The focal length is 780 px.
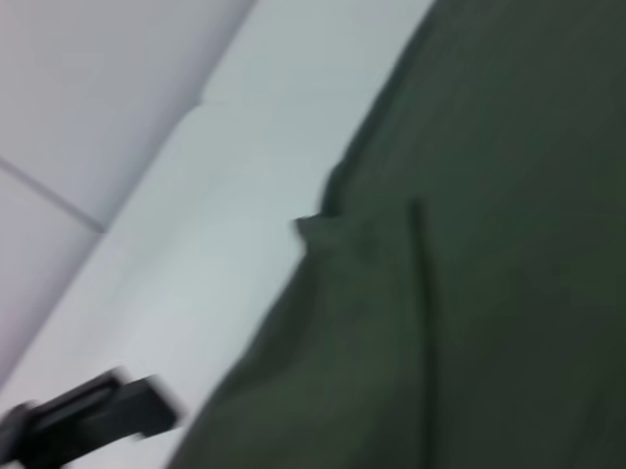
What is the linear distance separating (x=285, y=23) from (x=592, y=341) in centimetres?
52.1

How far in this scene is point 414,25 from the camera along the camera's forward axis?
596 millimetres

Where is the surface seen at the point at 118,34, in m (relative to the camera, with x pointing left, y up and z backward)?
(0.195, 0.201, -0.789)

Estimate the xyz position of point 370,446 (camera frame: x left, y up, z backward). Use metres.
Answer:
(-0.028, -0.105, -0.392)

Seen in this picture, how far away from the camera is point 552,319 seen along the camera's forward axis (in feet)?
1.180

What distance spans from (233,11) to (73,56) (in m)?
0.189

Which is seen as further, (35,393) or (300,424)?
(35,393)

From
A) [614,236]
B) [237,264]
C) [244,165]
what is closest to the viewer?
[614,236]

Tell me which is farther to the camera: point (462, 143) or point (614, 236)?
point (462, 143)

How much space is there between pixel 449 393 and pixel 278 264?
196mm

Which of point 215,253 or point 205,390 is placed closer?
point 205,390

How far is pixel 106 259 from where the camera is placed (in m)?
0.754

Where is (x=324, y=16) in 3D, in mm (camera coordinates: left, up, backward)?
(-11, 201, -718)

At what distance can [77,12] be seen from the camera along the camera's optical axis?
761 millimetres

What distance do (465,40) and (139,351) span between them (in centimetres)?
33.6

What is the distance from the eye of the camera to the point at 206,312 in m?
0.575

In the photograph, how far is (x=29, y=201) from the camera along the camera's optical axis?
0.766m

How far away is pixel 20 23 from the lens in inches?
28.83

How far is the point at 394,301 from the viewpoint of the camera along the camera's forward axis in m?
0.437

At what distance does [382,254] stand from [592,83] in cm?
15.0

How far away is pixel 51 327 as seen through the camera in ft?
2.476

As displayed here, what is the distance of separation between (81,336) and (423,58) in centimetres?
38.2

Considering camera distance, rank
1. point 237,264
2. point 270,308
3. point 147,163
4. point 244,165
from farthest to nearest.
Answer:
point 147,163 → point 244,165 → point 237,264 → point 270,308
